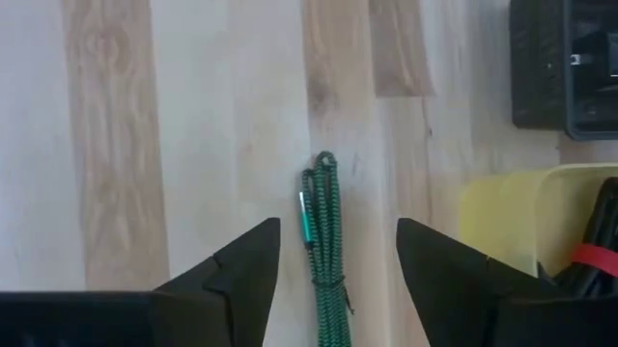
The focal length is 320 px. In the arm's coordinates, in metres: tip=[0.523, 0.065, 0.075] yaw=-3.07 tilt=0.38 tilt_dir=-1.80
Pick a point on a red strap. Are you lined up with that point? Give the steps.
Red strap: at (593, 255)
Going straight down, the gripper lands at: (311, 207)
Gap right in the picture: about 0.177 m
Gap up in the picture: about -0.032 m
Picture right, in the arm's axes = (cos(yaw), sin(yaw)) = (cos(-3.07), sin(-3.07)) = (-0.997, -0.072)
Picture up, in the arm's axes = (-sin(yaw), cos(yaw)) = (0.072, -0.997)
Move = gap right * picture right + gap up * picture up = 0.177 * (-0.997, -0.072) + (-0.032) * (0.072, -0.997) = (-0.179, 0.019) m
Target = tip + move = (0.523, 0.065) + (-0.179, 0.019) = (0.344, 0.084) m
Length of the move = sqrt((-0.179)^2 + 0.019^2) = 0.180 m
Lined up (within 0.02 m)? 0.180 >= 0.02, so no
